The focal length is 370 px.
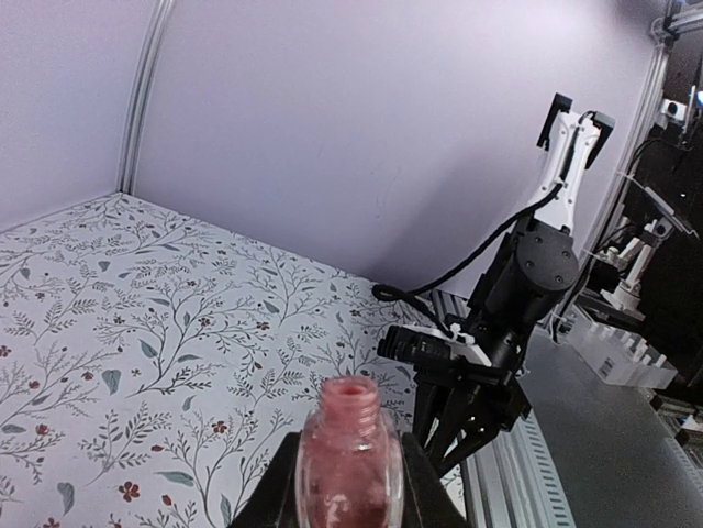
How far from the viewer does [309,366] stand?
0.42 metres

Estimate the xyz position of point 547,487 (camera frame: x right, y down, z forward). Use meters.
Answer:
(0.223, 0.256, 0.324)

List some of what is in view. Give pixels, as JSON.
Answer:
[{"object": "small open pink glass bottle", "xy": [349, 468]}]

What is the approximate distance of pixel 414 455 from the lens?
0.252ft

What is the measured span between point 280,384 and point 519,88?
0.65m

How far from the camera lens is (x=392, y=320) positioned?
59.1 cm

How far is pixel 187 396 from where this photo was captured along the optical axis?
31.7cm

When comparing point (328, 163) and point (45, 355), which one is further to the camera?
point (328, 163)

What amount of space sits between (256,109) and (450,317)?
0.54 metres

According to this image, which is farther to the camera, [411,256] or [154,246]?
[411,256]

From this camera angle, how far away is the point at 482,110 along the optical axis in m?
0.63

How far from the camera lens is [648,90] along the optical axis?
0.56 metres

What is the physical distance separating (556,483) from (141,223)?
748 millimetres

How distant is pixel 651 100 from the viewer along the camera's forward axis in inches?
22.01

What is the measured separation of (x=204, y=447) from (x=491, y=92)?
0.70m

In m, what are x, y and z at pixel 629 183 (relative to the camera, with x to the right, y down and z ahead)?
(0.584, -0.156, 0.615)

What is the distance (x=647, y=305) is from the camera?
106.0cm

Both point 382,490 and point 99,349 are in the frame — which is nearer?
point 382,490
